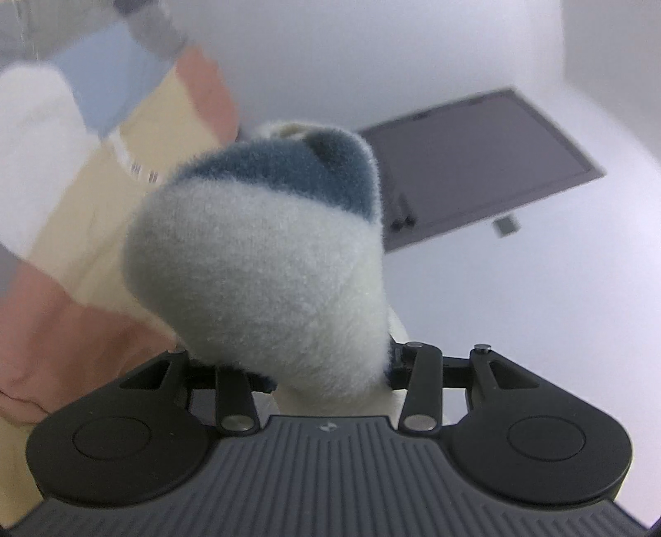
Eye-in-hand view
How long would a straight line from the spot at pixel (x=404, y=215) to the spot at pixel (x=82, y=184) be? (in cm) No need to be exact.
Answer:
127 centimeters
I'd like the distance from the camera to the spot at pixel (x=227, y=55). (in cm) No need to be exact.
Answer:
134 centimeters
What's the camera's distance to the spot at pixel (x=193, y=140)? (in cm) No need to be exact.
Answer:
50 centimeters
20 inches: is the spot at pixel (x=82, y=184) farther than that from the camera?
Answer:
Nope
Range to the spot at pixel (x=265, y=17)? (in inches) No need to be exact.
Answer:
47 inches
